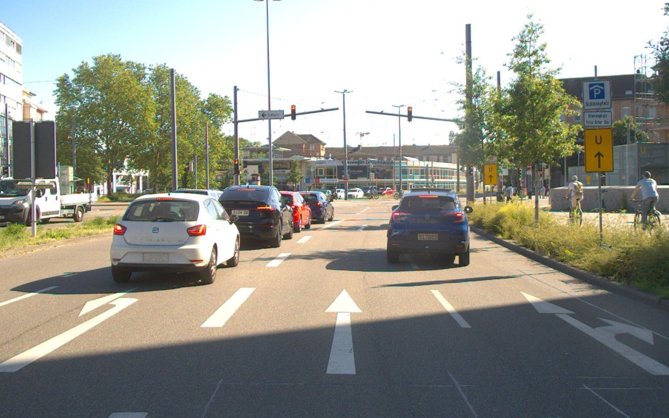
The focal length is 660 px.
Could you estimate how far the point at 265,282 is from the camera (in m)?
11.1

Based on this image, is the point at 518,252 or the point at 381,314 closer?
the point at 381,314

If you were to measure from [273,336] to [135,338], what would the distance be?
56.5 inches

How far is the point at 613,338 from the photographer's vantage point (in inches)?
280

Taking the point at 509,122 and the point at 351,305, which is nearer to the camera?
the point at 351,305

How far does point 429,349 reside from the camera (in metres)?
6.66

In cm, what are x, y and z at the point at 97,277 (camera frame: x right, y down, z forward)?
(-415, 115, 1169)

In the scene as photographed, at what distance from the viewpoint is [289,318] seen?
26.5 ft

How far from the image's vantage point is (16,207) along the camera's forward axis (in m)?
29.6

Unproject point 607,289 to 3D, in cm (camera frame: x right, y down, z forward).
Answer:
(442, 124, 1070)

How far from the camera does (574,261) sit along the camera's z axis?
1339 cm

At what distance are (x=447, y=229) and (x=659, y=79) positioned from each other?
18.2 feet

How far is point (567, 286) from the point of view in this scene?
11000 millimetres

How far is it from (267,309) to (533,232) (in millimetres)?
10455

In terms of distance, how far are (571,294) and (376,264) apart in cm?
488

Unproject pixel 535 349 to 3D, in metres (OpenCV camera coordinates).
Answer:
(2.02, 1.34, 6.65)

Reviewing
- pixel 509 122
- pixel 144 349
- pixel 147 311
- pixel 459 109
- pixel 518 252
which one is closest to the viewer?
pixel 144 349

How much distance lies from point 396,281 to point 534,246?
6.98m

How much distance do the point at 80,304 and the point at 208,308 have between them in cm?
174

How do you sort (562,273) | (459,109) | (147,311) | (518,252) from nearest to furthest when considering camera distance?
(147,311) < (562,273) < (518,252) < (459,109)

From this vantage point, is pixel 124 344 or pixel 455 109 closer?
pixel 124 344

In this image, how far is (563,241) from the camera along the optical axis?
14.8 meters

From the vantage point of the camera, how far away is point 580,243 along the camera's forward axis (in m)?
14.4
